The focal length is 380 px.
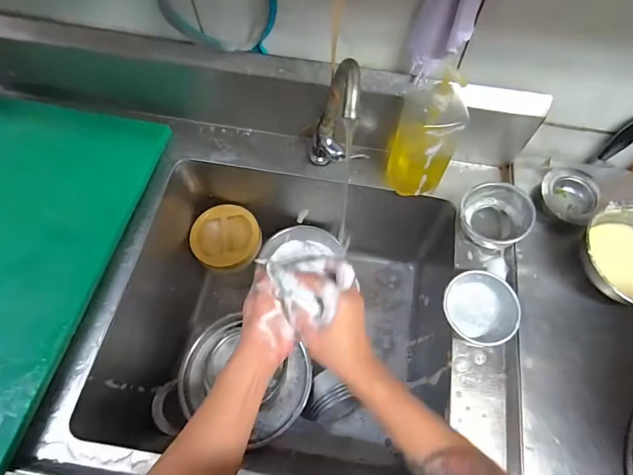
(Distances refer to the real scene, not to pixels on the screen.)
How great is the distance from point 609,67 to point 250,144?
60.5 centimetres

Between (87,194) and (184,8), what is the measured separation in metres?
0.341

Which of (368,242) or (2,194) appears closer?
(2,194)

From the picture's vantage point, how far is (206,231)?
0.805m

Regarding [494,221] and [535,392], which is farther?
[494,221]

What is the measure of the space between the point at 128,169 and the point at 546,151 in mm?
752

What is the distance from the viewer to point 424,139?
1.775 feet

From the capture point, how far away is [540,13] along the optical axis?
0.566m

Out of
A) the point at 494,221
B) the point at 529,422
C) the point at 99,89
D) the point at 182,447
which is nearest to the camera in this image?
the point at 182,447

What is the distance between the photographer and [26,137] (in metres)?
0.716

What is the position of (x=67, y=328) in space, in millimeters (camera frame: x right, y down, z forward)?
(-347, 127, 560)

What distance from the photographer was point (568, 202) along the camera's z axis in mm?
636

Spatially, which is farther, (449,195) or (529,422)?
(449,195)

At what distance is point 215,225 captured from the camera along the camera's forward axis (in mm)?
810

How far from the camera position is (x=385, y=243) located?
920 millimetres

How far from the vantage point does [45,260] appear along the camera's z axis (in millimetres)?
616

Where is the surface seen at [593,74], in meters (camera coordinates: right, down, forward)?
(0.442, -0.259, 0.585)

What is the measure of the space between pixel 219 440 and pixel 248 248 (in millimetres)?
473

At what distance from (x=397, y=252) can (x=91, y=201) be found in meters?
0.628

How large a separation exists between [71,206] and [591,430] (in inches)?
33.71

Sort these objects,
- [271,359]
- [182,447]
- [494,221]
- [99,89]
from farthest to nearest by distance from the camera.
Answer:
1. [99,89]
2. [494,221]
3. [271,359]
4. [182,447]

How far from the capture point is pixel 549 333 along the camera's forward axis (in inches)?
21.46

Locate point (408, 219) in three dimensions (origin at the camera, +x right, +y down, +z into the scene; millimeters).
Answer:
(215, -43, 884)
